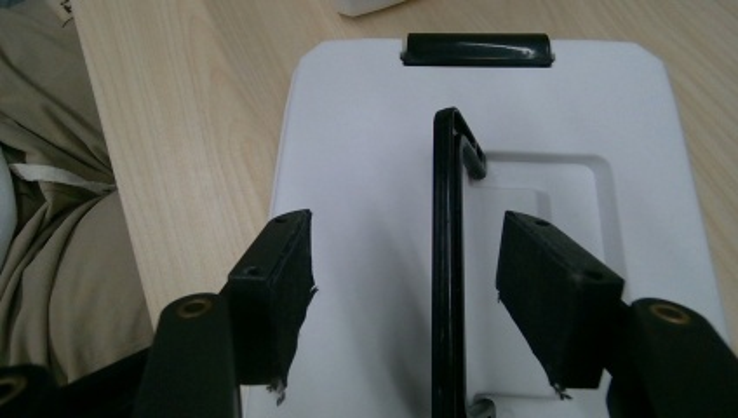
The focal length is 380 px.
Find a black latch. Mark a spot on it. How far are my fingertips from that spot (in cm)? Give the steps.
Where the fingertips would meet: at (398, 231), depth ≈ 11.2 cm
Black latch: at (477, 49), depth ≈ 18.6 cm
Forward = object depth - fingertip depth = 18.6 - 11.2 = 7.4 cm
Right of the fingertips ≈ 4.5 cm
Down from the fingertips ≈ -8.5 cm
Distance = sqrt(forward^2 + right^2 + down^2) = sqrt(7.4^2 + 4.5^2 + (-8.5)^2) = 12.1 cm
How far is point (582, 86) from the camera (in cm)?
18.2
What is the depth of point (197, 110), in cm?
21.6
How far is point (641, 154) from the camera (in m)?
0.170
